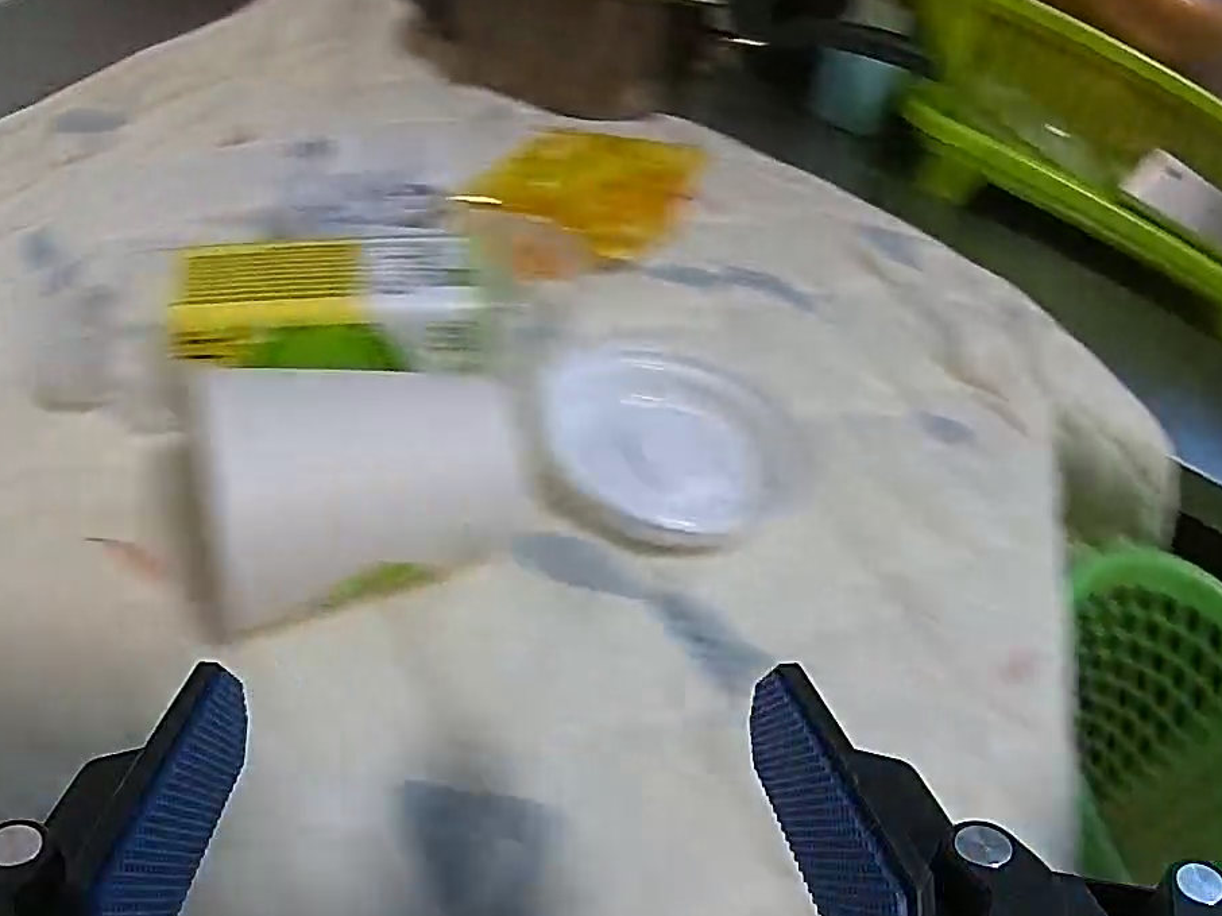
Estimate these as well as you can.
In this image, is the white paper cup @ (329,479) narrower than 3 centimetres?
no

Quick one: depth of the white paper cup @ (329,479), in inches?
Looks like 7.6 inches.

